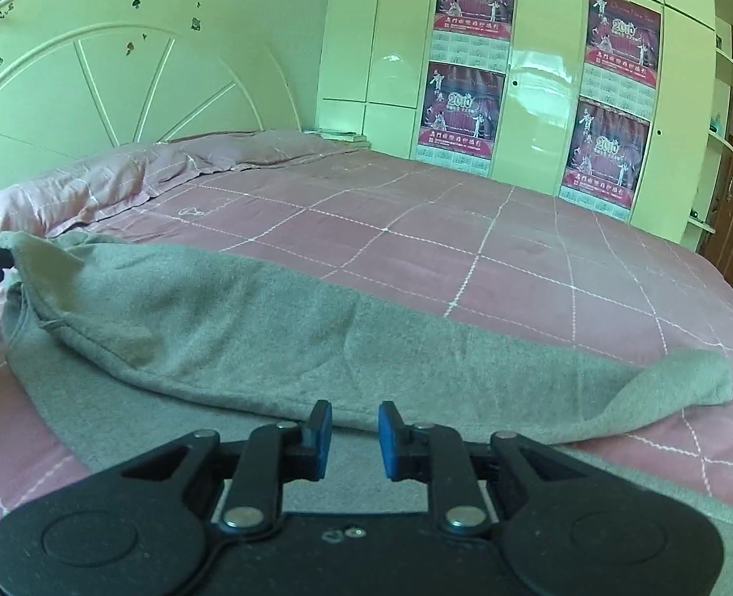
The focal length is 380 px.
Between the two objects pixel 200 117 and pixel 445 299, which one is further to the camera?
pixel 200 117

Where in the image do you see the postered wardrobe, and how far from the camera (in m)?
(542, 78), 1.461 m

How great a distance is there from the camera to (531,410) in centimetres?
27.3

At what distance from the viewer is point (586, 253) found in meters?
0.693

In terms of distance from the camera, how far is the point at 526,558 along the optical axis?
0.148ft

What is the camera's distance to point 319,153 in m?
1.251

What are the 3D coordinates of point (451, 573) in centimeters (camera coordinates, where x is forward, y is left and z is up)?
(4.5, -1.3, -4.0)

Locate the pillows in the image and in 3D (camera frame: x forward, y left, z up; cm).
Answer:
(62,194), at (55.1, 59.1, 21.7)

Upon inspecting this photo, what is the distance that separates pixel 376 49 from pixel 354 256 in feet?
5.523

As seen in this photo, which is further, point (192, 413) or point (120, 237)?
point (120, 237)

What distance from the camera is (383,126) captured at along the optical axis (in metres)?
1.874

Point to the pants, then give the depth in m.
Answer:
(264,321), 0.323 m

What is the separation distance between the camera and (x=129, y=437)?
20.1 cm

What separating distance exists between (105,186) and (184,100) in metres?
0.633

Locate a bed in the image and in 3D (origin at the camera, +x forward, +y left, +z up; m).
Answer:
(466, 240), at (0.643, -0.174, 0.101)

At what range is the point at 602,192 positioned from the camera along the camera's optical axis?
5.172 feet

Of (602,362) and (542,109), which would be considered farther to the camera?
(542,109)

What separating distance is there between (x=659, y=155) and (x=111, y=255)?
210.8 centimetres

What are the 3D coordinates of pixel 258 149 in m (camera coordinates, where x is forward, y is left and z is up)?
(1.052, 0.319, 0.448)

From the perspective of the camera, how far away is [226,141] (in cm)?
105.0

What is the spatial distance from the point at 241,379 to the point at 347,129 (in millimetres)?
1954
